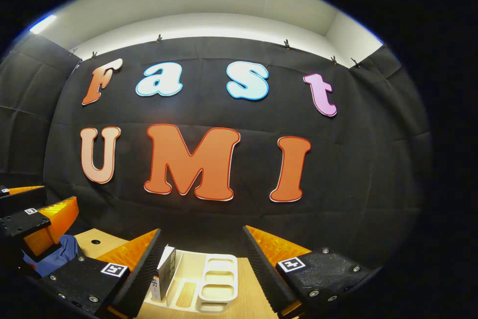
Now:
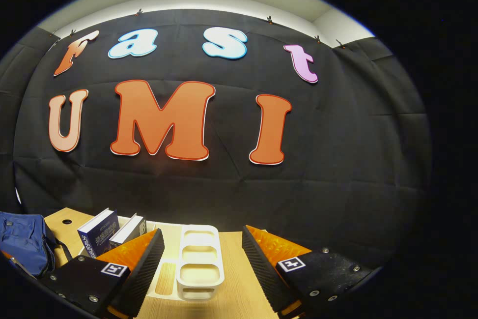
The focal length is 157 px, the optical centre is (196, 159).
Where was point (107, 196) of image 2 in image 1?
[139, 225]
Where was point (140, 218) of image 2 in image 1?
[172, 249]
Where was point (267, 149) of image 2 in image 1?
[287, 188]
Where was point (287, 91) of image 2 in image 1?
[307, 129]
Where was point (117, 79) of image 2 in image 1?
[148, 119]
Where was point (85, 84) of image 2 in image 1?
[117, 121]
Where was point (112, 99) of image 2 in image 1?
[144, 139]
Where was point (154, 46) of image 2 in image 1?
[180, 85]
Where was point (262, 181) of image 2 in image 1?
[280, 216]
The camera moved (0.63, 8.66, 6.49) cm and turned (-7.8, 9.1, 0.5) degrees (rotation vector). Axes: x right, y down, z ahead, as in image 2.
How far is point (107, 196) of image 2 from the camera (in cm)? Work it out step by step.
Match in image 1: (139, 225)
Lens distortion: too large to triangulate
Depth by eye: about 58.2 cm
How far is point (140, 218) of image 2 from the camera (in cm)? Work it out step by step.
Match in image 1: (172, 249)
Lens distortion: too large to triangulate
Depth by eye: about 34.6 cm
